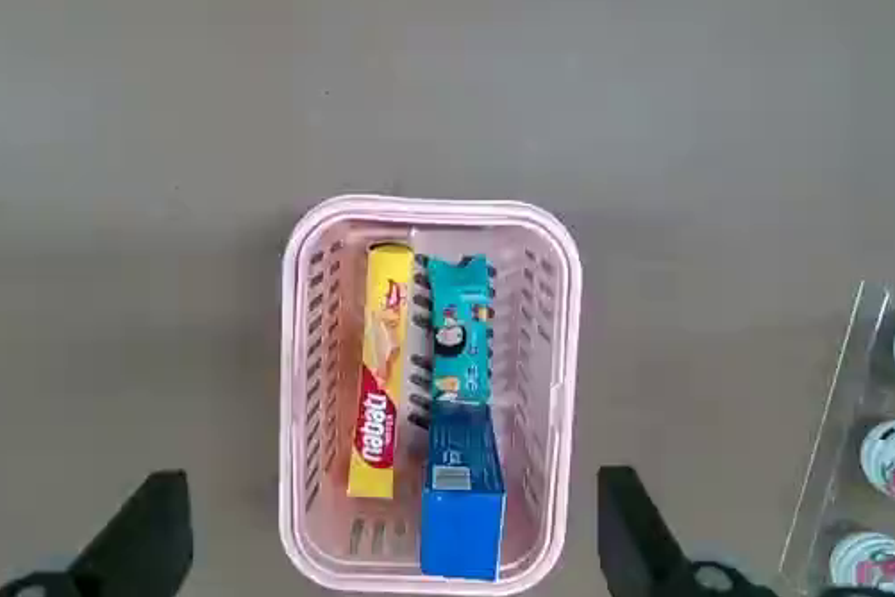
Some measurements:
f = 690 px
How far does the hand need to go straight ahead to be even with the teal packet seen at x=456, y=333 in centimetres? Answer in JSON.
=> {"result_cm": 41.9}
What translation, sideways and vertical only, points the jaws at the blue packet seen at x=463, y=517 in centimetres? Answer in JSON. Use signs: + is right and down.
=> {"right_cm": 2.4, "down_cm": 16.9}
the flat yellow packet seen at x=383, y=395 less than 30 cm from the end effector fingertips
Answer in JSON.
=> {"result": false}
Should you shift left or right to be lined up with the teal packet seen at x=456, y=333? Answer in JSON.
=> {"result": "right"}
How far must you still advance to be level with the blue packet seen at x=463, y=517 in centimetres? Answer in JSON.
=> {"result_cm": 28.1}
